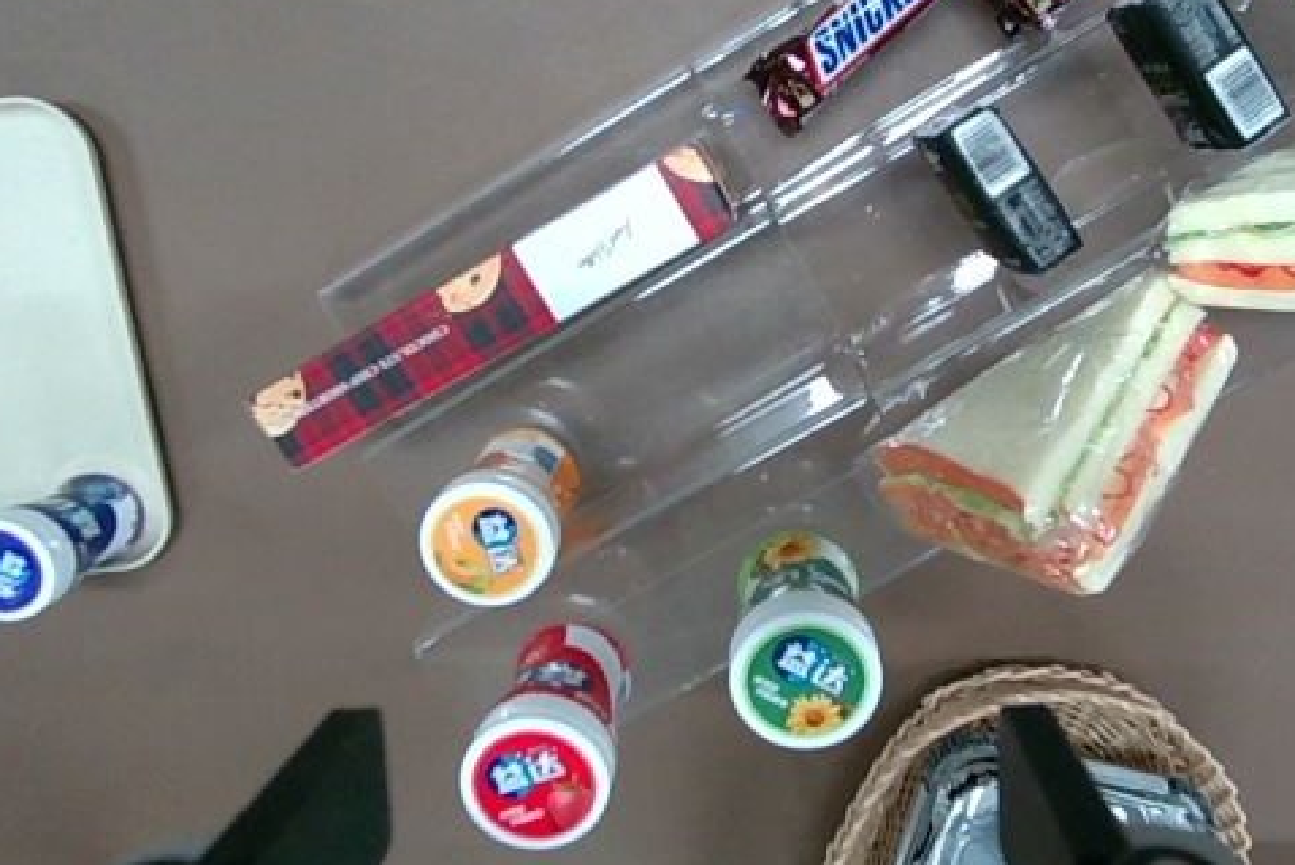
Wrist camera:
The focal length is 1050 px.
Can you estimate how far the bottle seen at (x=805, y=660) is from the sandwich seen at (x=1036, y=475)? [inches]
4.1 inches
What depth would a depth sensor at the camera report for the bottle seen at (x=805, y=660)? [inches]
14.4 inches
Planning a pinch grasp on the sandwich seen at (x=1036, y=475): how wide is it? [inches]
3.2 inches
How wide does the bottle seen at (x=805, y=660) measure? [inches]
2.0 inches
